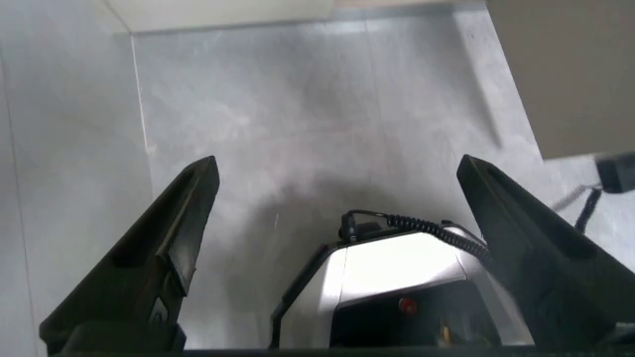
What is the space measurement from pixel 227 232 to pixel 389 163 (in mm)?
435

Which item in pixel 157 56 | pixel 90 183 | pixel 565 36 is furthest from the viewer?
pixel 157 56

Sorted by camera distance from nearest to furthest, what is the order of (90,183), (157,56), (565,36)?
(90,183)
(565,36)
(157,56)

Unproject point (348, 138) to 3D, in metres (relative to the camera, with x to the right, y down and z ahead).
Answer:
(0.088, -0.110, 0.817)

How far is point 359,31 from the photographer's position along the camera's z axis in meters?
0.834

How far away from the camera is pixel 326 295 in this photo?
1.752 feet

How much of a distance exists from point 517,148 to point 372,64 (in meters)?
0.457

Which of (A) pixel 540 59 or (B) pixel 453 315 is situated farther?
(A) pixel 540 59

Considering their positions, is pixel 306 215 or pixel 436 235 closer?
pixel 436 235

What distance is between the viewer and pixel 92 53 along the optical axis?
0.564 m

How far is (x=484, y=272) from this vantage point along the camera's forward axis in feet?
1.863

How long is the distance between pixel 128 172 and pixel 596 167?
1.196 metres

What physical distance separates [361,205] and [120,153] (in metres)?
0.538

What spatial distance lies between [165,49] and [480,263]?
32.22 inches

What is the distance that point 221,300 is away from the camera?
763 millimetres

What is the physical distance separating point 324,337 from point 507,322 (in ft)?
1.086

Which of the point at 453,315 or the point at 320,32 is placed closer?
the point at 453,315

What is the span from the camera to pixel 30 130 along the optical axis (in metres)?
0.384

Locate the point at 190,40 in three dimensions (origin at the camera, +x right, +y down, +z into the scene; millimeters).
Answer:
(-294, -341, 777)

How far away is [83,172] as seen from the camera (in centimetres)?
48.8

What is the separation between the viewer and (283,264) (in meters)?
0.781

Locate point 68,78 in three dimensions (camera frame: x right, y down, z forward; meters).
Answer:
(-0.362, -0.153, 0.480)

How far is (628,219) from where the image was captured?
909 millimetres
